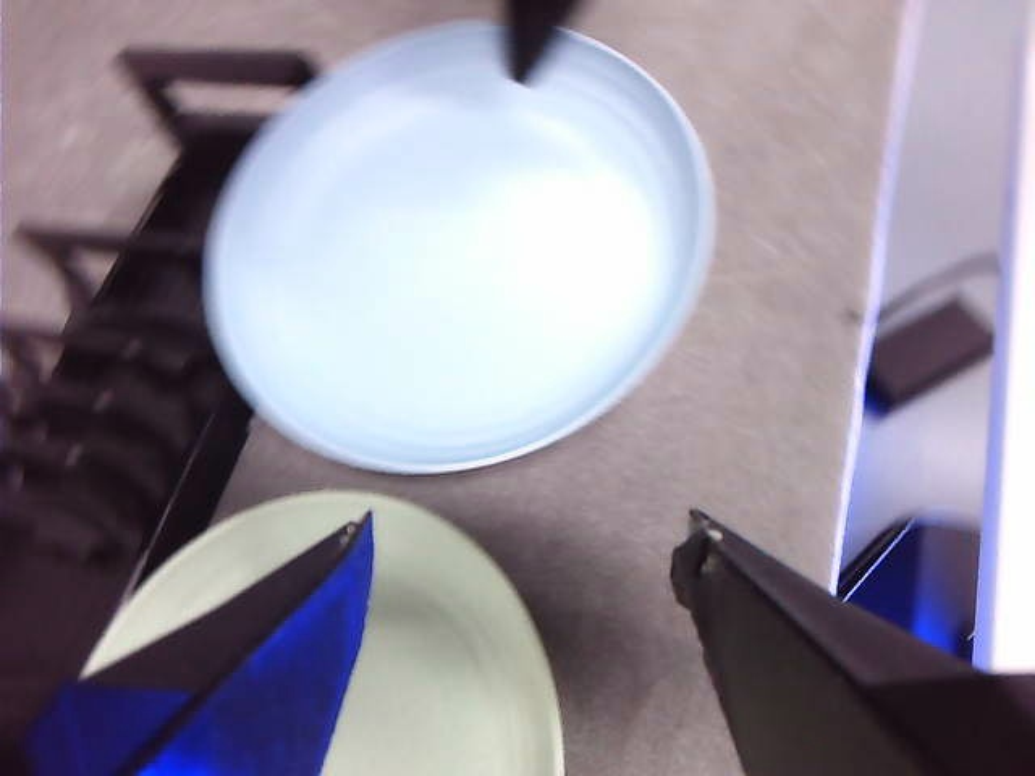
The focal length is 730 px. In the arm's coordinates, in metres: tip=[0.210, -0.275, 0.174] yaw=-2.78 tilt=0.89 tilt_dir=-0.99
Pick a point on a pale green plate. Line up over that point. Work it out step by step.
Pale green plate: at (450, 695)
Where the gripper would land: (647, 671)
Error right in the image: about -0.076 m
Error up in the image: about -0.006 m
Image right, in the arm's axes = (cos(yaw), sin(yaw)) = (cos(-2.78), sin(-2.78)) = (-0.935, -0.354)
Image up, in the arm's axes = (-sin(yaw), cos(yaw)) = (0.354, -0.935)
Move = error right * image right + error up * image up = -0.076 * (-0.935, -0.354) + (-0.006) * (0.354, -0.935) = (0.069, 0.033) m
New position = tip + move = (0.210, -0.275) + (0.069, 0.033) = (0.279, -0.242) m
Distance to move = sqrt(0.069^2 + 0.033^2) = 0.076 m
Already lined up (within 0.02 m)? 0.076 >= 0.02, so no
